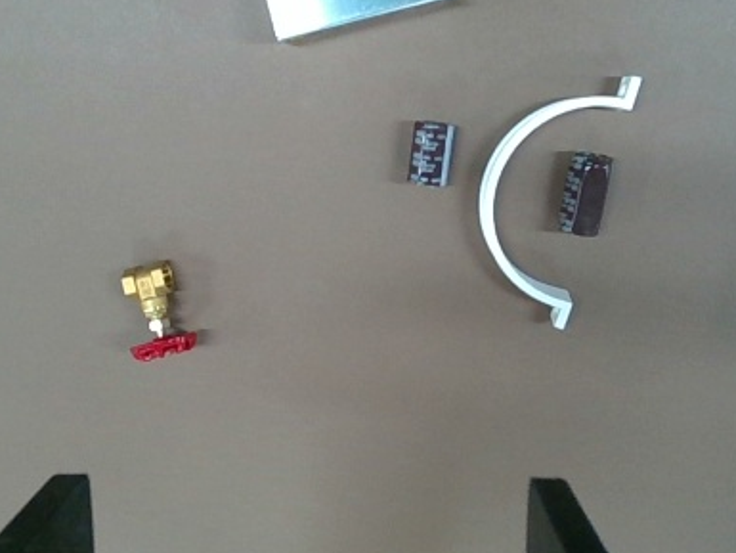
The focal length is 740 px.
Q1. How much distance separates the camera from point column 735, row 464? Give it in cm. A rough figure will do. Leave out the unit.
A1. 65

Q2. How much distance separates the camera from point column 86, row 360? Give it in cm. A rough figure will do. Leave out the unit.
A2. 62

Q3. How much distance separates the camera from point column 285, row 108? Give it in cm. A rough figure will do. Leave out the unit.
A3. 56

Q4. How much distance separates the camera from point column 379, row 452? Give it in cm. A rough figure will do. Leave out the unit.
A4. 64

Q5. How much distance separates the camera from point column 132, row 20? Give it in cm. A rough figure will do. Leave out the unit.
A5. 55

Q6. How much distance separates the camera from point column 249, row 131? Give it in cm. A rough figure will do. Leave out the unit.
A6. 57

